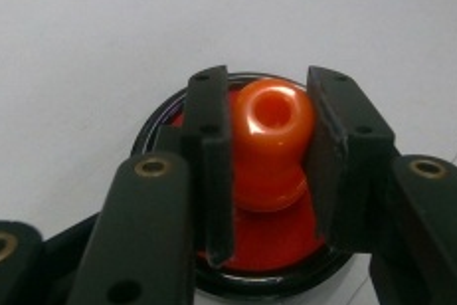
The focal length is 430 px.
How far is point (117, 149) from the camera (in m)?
0.132
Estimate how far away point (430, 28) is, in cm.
16.2
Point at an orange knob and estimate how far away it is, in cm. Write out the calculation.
Pixel: (270, 109)
Endpoints: (273, 80), (273, 210)
Apparent size = 210 - 80 = 130 px
Real size ≈ 3.0 cm
Distance from the camera = focal length × real size / apparent size = 430 × 3.0 / 130 = 9.9 cm
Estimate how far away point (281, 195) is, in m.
0.100
